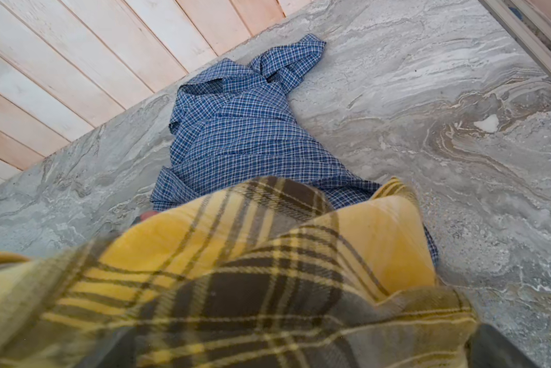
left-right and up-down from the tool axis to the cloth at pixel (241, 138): left by 6.4 cm, then down by 7.7 cm
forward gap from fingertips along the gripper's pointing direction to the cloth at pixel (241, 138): 28.9 cm
